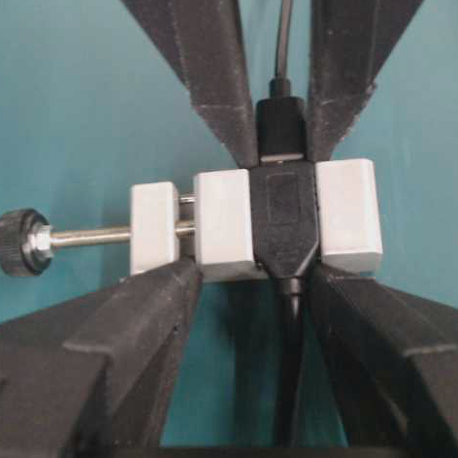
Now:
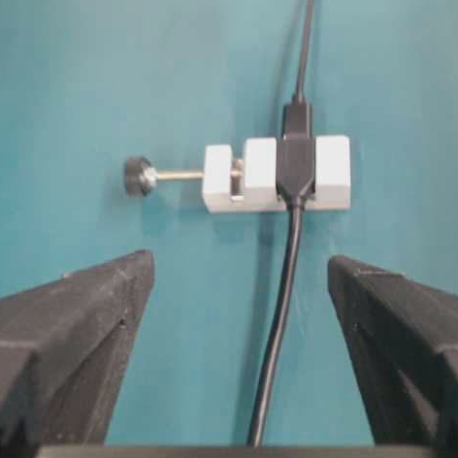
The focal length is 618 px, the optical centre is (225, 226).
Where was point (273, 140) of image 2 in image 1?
[243, 172]
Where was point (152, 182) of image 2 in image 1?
[47, 252]
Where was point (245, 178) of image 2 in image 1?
[200, 244]
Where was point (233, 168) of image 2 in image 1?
[180, 219]
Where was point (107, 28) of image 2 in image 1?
out of view
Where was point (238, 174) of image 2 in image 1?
[188, 230]
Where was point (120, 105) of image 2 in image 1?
[4, 107]
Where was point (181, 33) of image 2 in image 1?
out of view
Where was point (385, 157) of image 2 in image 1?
[427, 182]
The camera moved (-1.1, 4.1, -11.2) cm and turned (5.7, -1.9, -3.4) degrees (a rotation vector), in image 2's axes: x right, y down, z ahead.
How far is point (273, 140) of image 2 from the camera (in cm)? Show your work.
Match in image 1: (243, 172)
Lens distortion: small
With the camera's turn undone = (243, 172) rotated by (-5.7, 1.9, 3.4) degrees = (265, 235)
Shift in y = 235 - 140 = 95 px
Pixels from centre = 235 - 226 = 9 px
Depth = (focal length * move down - pixels from centre * move ahead) / shift = (618 * 4.1 - 9 * (-11.2)) / 95 = (2533.8 - (-100.8)) / 95 = 2634.6 / 95 = 27.7 cm
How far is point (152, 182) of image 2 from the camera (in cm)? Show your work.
Match in image 1: (47, 252)
Lens distortion: small
With the camera's turn undone = (47, 252) rotated by (-5.7, 1.9, 3.4) degrees = (65, 303)
Shift in y = 303 - 182 = 121 px
Pixels from centre = 303 - 226 = 77 px
Depth = (focal length * move down - pixels from centre * move ahead) / shift = (618 * 4.1 - 77 * (-11.2)) / 121 = (2533.8 - (-862.4)) / 121 = 3396.2 / 121 = 28.1 cm
